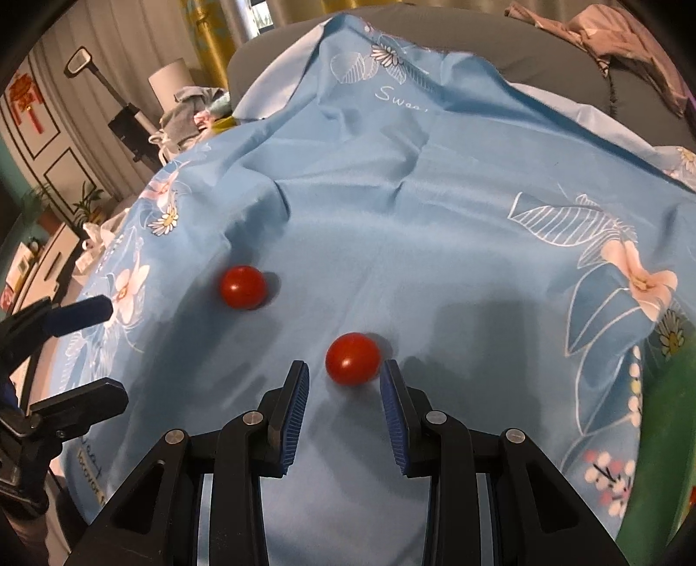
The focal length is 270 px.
the cloth @ (435, 196) depth (from camera) (millimeters) = 171
the spot at pixel (205, 437) depth (from camera) (millimeters) = 70
the spot at pixel (513, 214) depth (from camera) (millimeters) = 152
the spot at pixel (486, 136) depth (from camera) (millimeters) = 253
the spot at pixel (218, 369) depth (from camera) (millimeters) = 159
the spot at pixel (247, 248) depth (from camera) (millimeters) = 193
the spot at pixel (479, 232) depth estimate (millimeters) = 165
the spot at pixel (177, 220) z distance from camera (millimeters) = 261
